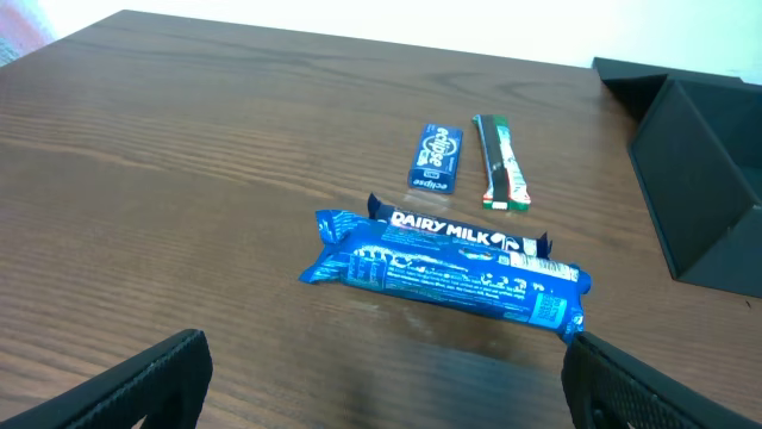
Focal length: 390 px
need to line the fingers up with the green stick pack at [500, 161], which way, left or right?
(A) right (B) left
A
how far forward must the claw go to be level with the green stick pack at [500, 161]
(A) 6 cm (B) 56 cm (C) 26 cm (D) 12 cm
C
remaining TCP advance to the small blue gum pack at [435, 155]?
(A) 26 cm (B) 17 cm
A
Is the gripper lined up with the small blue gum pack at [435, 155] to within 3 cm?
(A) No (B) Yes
A
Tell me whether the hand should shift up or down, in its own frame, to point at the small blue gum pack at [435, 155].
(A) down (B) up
A
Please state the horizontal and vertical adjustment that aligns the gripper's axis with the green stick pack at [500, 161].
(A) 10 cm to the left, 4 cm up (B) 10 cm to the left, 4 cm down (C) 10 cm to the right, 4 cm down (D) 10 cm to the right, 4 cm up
C
